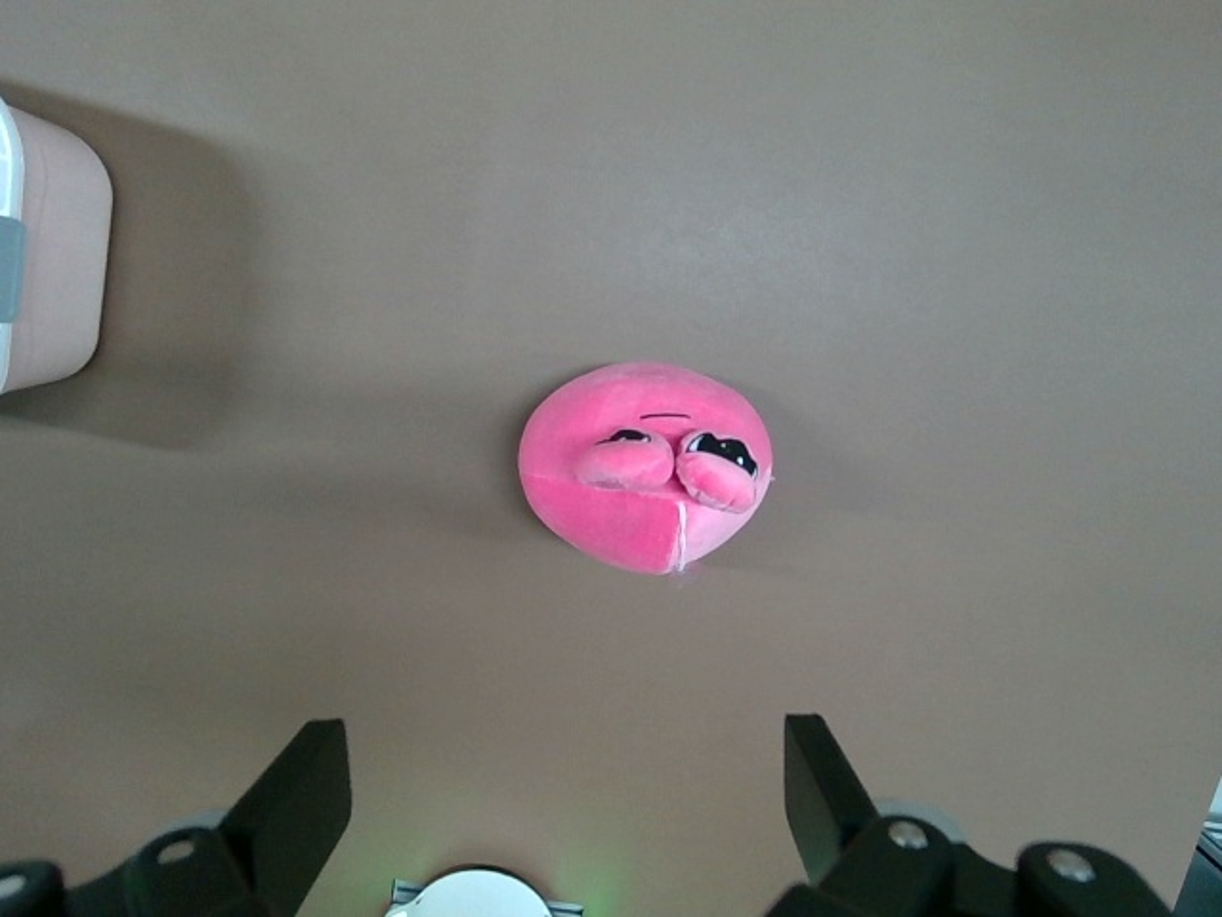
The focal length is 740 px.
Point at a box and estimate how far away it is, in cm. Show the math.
Location: (48, 268)
Opposite edges: (57, 127), (57, 381)
Size in the image = 381 - 127 = 254 px
True size ~ 18.9 cm
Depth = focal length * true size / size in the image = 740 * 18.9 / 254 = 55.1 cm
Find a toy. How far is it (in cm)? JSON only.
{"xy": [646, 488], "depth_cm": 44.8}
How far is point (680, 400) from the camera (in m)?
0.508
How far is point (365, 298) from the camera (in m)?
0.602
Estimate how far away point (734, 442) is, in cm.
47.3
